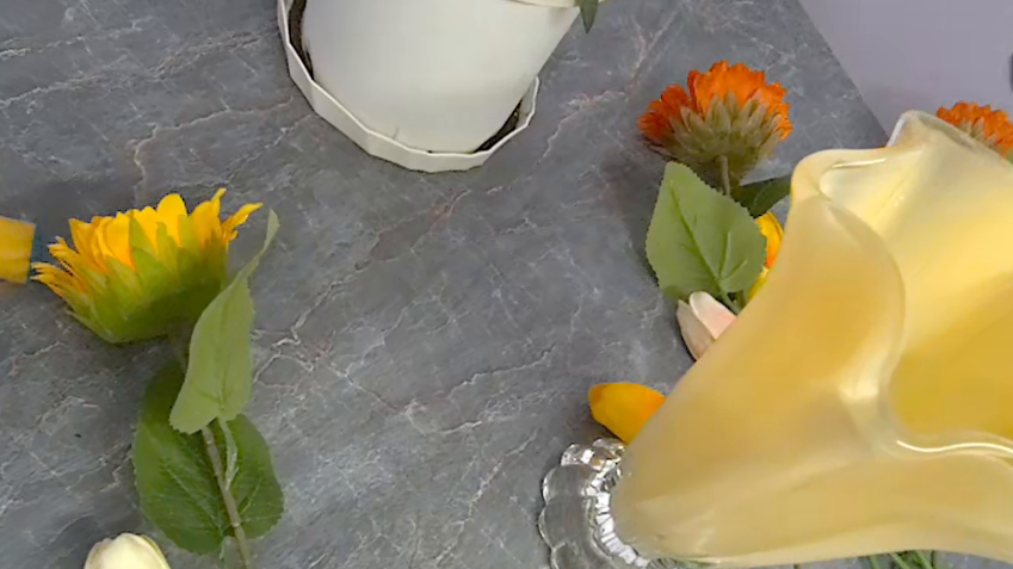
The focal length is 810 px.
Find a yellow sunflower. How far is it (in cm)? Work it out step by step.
Position in the image: (139, 273)
Edges: (138, 209), (170, 330)
Apparent size = sqrt((170 - 138)**2 + (330 - 209)**2) = 125 px
Actual size ~ 4.9 cm
Distance from the camera = focal length * actual size / apparent size = 810 * 4.9 / 125 = 31.8 cm
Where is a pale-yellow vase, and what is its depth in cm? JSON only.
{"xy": [887, 443], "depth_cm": 22.3}
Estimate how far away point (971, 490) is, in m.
0.225
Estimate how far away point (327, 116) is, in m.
0.456
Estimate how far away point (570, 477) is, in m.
0.426
